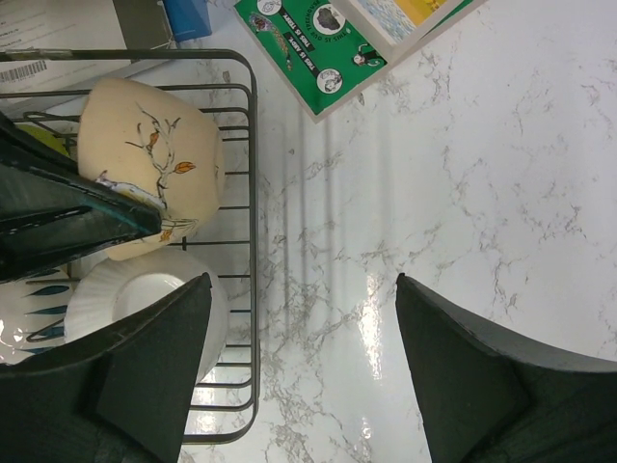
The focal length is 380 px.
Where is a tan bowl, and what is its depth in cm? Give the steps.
Location: (147, 145)
Edges: (124, 80), (178, 239)
Size in the image = √((178 - 124)² + (239 - 80)²) = 168 px
Physical size ≈ 9.7 cm
Distance = focal length × physical size / size in the image = 380 × 9.7 / 168 = 21.9 cm
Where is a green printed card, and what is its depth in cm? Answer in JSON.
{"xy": [320, 52], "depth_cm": 33.2}
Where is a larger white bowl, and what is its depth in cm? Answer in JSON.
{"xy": [119, 288], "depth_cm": 24.3}
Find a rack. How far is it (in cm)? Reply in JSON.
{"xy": [226, 400], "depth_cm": 34.6}
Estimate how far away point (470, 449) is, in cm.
8.2
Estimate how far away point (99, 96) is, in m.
0.201
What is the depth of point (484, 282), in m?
0.335
